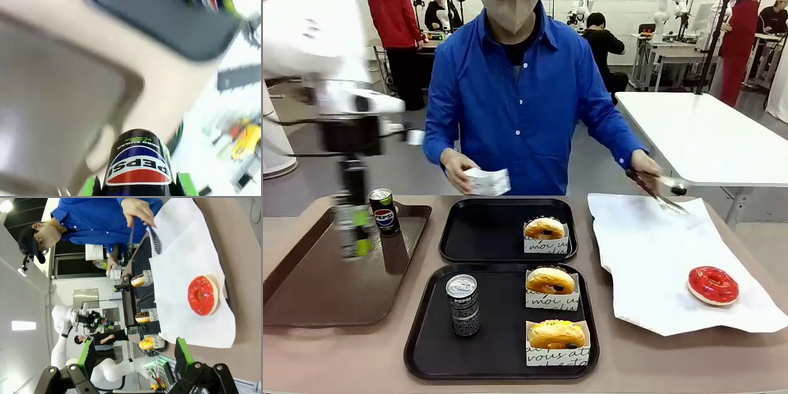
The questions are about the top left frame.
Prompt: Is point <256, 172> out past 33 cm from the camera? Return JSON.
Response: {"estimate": true}

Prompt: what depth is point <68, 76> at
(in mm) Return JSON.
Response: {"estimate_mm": 318}

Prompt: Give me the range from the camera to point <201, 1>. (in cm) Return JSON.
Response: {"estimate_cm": 27.2}

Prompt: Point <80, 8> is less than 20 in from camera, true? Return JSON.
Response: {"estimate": true}

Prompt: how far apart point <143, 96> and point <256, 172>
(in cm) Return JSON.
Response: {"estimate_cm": 63.2}

